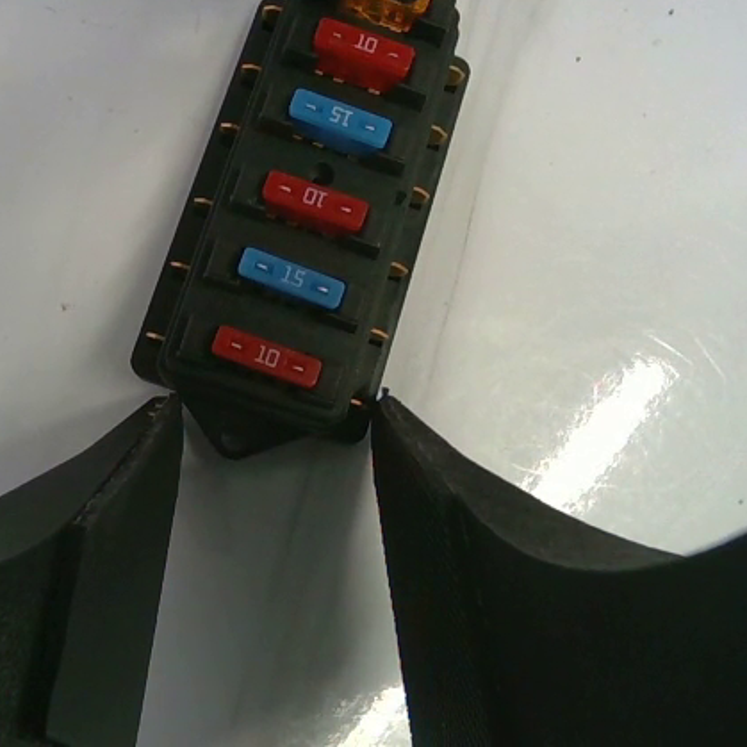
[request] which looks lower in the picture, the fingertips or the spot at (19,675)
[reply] The spot at (19,675) is lower in the picture.
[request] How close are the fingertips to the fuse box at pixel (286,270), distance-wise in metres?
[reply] The fingertips are 0.035 metres from the fuse box.
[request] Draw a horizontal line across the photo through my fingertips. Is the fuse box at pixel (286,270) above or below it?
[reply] The fuse box at pixel (286,270) appears above the fingertips in the photo.
